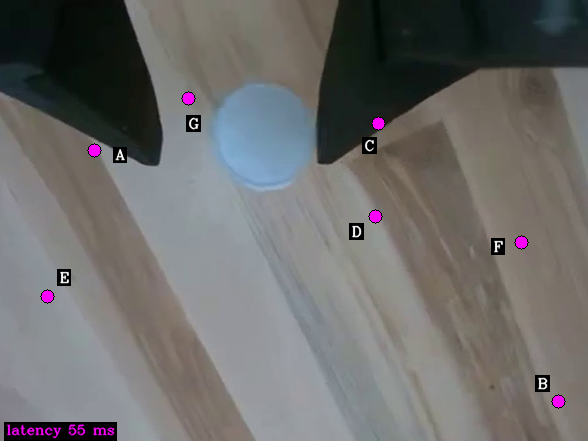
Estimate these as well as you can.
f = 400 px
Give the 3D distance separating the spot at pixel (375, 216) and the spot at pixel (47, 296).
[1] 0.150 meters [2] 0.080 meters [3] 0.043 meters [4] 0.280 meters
1
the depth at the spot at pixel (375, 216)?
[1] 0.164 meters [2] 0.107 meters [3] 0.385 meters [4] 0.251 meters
1
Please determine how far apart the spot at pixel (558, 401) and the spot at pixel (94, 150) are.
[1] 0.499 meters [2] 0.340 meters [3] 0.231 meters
3
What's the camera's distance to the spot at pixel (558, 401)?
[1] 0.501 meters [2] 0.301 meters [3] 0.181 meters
3
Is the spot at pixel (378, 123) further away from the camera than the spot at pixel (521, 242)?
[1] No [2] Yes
1
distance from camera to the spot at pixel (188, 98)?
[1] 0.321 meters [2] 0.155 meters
2
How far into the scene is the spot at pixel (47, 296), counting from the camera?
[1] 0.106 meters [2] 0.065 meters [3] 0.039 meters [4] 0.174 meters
4
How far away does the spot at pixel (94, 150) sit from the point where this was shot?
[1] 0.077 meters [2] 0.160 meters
2
